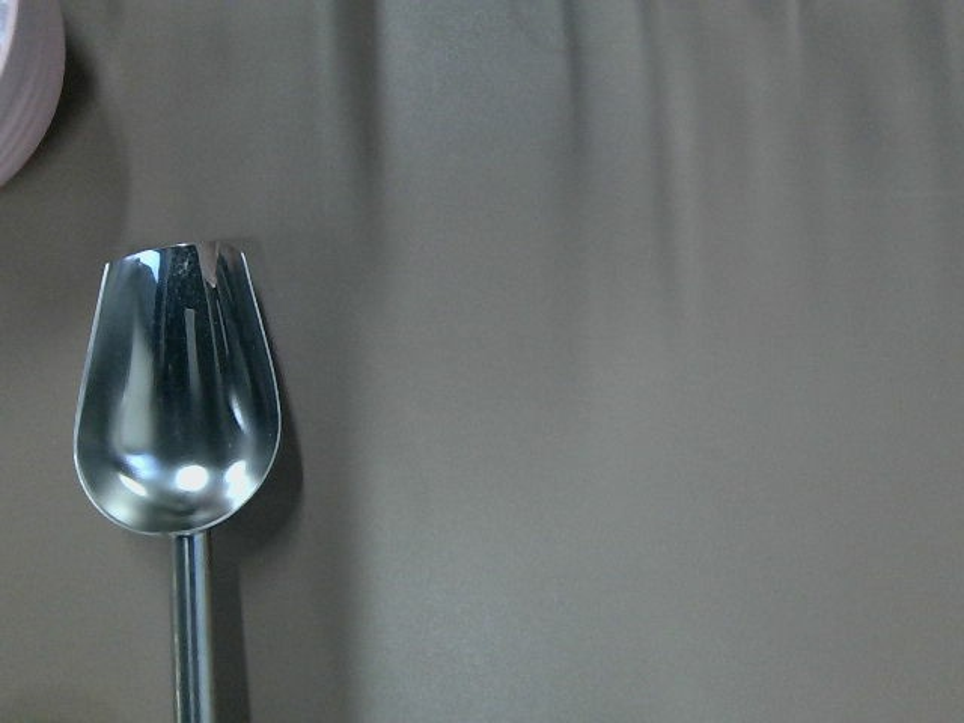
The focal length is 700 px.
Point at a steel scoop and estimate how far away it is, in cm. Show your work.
Pixel: (178, 407)
Endpoints: (77, 469), (258, 490)
Size in the image = √((258 - 77)² + (490 - 469)²) = 182 px
True size ≈ 8.6 cm
Distance from the camera = focal length × true size / size in the image = 700 × 8.6 / 182 = 33.1 cm
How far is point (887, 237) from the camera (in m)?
0.38
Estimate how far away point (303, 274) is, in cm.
37.4
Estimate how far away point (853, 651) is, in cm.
37.9
